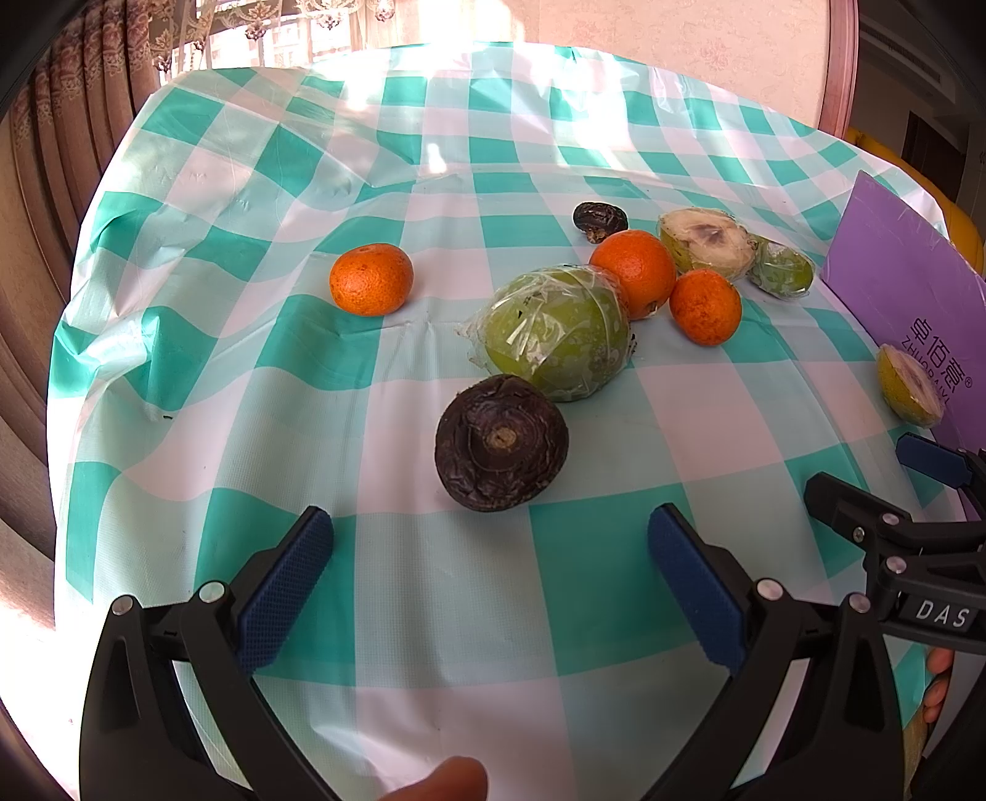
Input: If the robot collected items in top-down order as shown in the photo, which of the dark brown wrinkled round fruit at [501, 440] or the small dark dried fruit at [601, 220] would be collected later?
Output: The dark brown wrinkled round fruit.
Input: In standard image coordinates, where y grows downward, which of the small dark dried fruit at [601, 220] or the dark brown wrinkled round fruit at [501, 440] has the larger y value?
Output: The dark brown wrinkled round fruit.
